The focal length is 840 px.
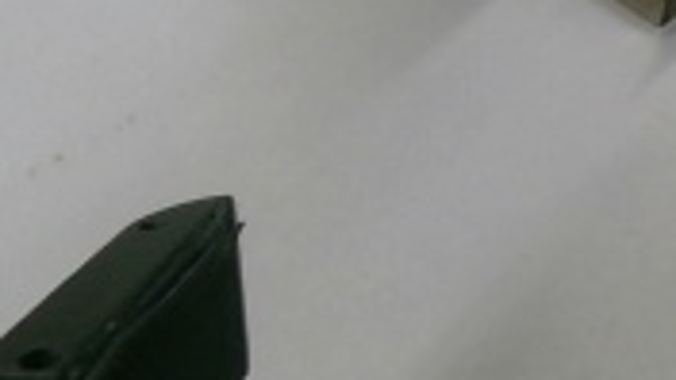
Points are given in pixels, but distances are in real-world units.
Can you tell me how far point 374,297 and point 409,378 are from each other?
1.9cm

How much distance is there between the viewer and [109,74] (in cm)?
21.2

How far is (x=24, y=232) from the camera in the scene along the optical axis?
194 mm

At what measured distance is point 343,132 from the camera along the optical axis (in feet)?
0.63

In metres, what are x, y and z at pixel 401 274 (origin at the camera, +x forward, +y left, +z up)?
(0.173, -0.014, -0.018)

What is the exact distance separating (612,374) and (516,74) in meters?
0.07

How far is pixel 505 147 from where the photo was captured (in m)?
0.18

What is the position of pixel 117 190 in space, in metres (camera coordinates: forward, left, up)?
(0.195, 0.047, 0.000)

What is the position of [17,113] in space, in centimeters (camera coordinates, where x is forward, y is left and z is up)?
(21.1, 7.4, 1.8)

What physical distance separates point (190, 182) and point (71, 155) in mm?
30

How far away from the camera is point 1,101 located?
0.701 ft

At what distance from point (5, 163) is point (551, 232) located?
0.12 meters

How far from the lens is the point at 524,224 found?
17.3 cm

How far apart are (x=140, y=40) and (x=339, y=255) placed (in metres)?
0.08

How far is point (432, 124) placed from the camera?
189 mm

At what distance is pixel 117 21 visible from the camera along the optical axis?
221mm

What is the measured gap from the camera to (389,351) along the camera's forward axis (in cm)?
16.5

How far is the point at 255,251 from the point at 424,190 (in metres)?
0.04
